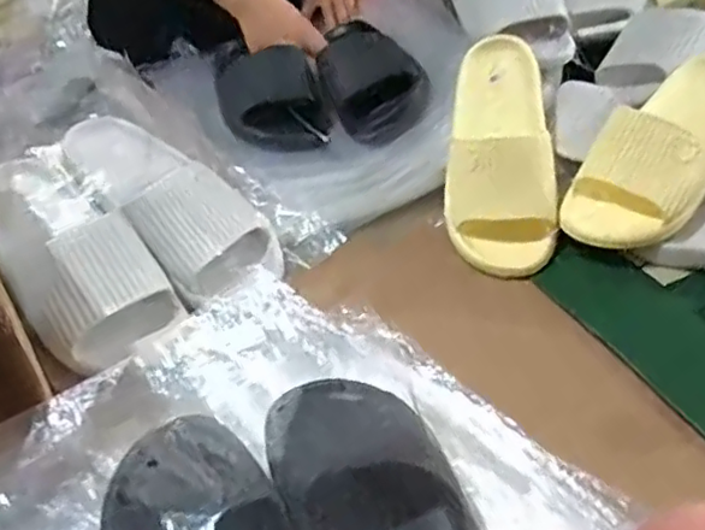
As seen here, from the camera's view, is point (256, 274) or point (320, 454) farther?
point (256, 274)

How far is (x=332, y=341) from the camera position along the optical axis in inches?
23.90

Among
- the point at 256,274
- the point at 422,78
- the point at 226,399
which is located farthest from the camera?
the point at 422,78

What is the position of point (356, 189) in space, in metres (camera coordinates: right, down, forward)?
(0.004, -0.077, 0.757)

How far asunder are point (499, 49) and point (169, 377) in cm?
47.5

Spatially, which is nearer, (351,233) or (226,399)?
(226,399)

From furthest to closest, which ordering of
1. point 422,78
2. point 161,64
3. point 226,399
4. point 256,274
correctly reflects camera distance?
1. point 161,64
2. point 422,78
3. point 256,274
4. point 226,399

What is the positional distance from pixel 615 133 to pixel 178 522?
19.82 inches

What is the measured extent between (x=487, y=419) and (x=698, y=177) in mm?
310

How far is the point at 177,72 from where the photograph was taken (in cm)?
104.8

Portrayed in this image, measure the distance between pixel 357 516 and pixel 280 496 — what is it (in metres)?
0.05

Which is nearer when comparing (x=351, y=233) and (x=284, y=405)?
(x=284, y=405)

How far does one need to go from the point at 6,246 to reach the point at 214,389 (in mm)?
250

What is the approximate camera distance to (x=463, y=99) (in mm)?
771

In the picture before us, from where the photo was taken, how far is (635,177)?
66.2cm

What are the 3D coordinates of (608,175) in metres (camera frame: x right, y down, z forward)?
(0.236, -0.083, 0.677)

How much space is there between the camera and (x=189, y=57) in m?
1.07

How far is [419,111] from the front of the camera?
2.750 ft

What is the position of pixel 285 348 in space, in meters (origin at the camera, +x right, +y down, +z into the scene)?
(-0.055, 0.069, 0.609)

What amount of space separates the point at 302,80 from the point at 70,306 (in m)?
0.41

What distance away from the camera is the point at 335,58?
907mm

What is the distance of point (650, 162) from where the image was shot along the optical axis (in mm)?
660

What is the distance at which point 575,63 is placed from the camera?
866 mm
